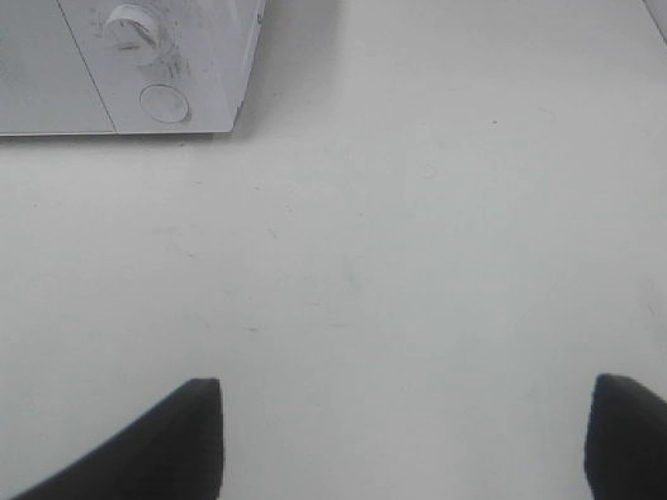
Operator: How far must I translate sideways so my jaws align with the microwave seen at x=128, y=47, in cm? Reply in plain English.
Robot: With respect to the gripper tips, the lateral displacement of the microwave seen at x=128, y=47 is 18.1 cm left.
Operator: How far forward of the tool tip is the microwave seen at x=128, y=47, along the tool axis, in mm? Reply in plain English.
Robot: Projected onto the approach axis, the distance from the fingertips to the microwave seen at x=128, y=47 comes to 362 mm.
